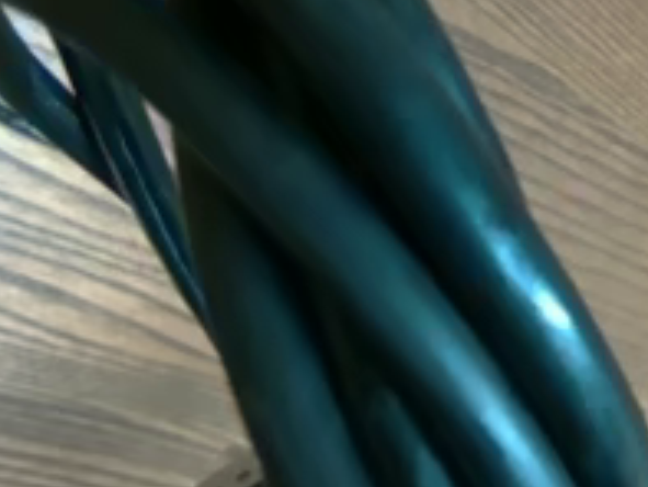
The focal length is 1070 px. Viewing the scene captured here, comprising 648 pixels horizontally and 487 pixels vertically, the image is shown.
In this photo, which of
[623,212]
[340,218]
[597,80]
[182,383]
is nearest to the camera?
[340,218]

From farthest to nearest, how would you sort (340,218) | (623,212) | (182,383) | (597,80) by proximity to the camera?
(623,212)
(597,80)
(182,383)
(340,218)

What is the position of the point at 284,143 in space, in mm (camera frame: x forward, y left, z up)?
(68, 2, 6)

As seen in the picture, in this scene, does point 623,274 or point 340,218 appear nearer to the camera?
point 340,218

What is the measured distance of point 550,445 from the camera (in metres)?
0.07

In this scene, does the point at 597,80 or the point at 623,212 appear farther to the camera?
the point at 623,212

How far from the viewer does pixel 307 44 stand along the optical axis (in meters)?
0.07

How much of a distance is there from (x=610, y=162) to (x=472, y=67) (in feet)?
0.38

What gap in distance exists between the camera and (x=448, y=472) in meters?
0.07

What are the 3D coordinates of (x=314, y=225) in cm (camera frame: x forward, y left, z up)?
(6.7, 0.0, 0.1)

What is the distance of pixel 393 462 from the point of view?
0.217 ft

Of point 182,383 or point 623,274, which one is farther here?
point 623,274

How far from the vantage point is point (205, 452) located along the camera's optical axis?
41.0cm

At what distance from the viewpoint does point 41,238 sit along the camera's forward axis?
354 mm

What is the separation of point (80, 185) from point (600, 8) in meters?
0.26

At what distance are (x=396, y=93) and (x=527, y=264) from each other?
13mm

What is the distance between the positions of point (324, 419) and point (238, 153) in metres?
0.02

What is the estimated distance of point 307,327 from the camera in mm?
70

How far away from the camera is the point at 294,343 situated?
70 millimetres

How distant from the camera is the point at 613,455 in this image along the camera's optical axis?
0.07m

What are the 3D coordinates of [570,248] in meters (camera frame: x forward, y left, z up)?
(0.519, -0.120, -0.003)
